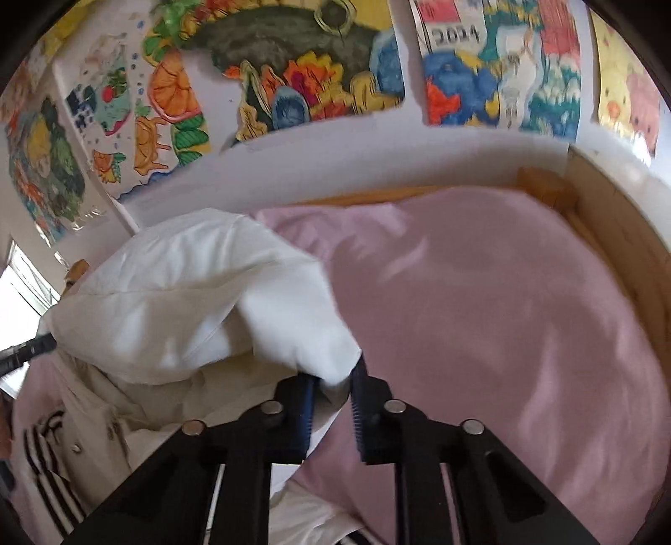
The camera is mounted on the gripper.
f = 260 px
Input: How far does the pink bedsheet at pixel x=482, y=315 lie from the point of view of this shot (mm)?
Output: 156 mm
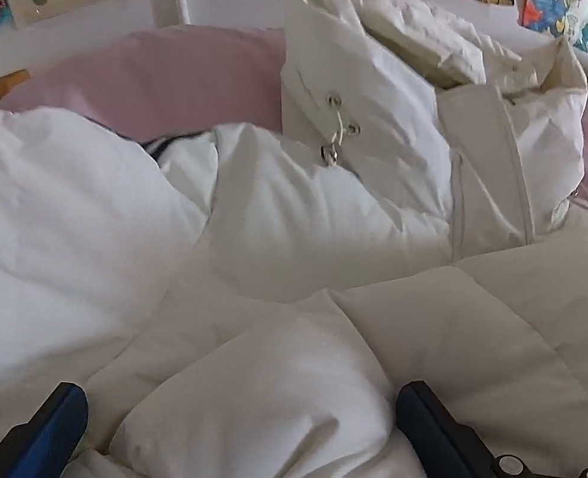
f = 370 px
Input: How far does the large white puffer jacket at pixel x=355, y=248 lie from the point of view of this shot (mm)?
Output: 150 mm
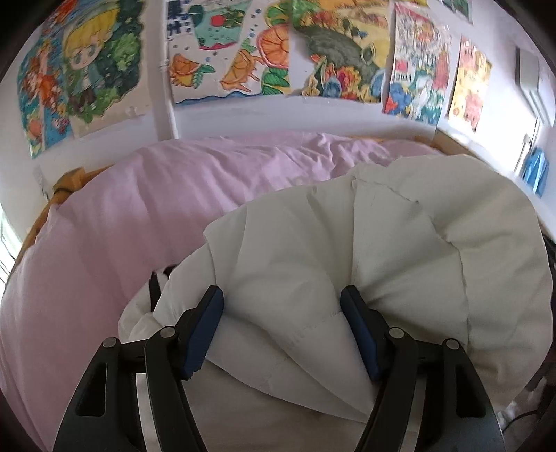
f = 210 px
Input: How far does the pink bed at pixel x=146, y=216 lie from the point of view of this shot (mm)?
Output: 227 mm
